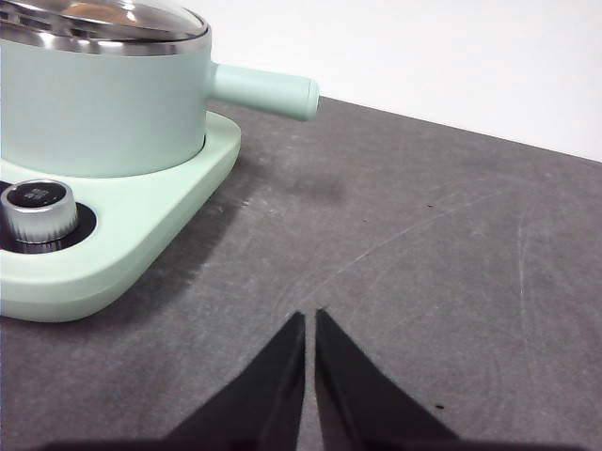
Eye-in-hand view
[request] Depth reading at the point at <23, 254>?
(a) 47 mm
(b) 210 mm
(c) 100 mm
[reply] b
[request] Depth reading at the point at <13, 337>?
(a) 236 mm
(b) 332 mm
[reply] a
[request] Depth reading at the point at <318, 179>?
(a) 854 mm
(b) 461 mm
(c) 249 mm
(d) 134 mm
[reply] b
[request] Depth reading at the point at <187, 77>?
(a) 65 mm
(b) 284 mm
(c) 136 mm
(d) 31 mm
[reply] b
